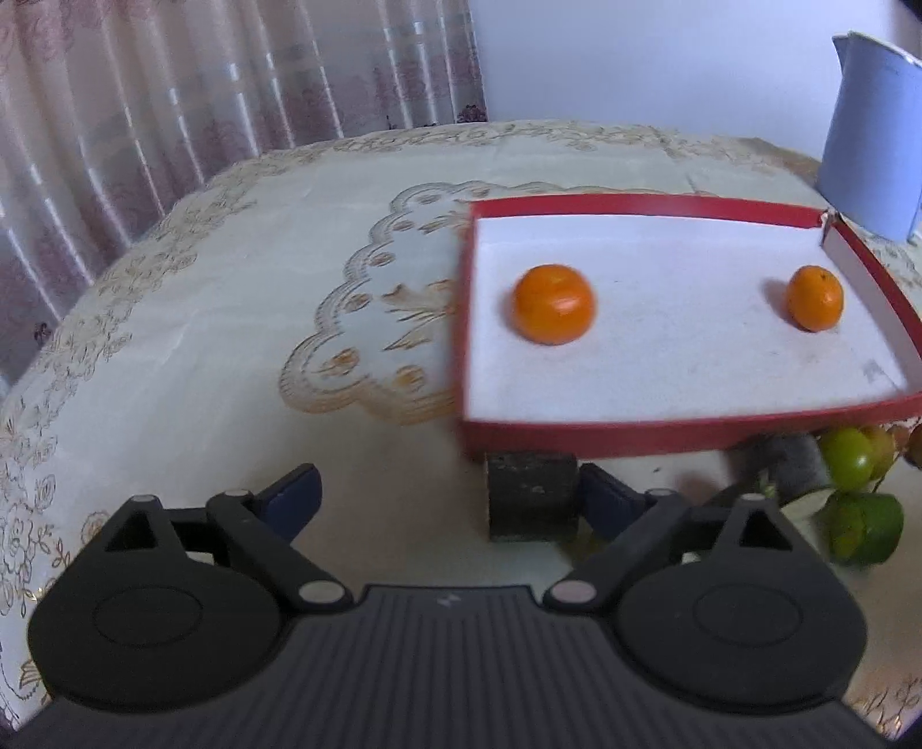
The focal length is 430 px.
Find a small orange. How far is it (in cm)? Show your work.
Position in the image: (552, 300)
Edge pixels: (511, 304), (595, 304)
Size in pixels = 595 - 511 = 84 px
Physical size: about 4.3 cm
Distance = focal length * physical size / size in pixels = 430 * 4.3 / 84 = 22.0 cm
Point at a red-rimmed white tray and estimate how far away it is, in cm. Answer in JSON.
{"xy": [692, 357], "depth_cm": 20.5}
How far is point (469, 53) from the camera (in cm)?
101.7
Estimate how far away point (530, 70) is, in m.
0.974
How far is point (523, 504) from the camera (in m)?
0.133
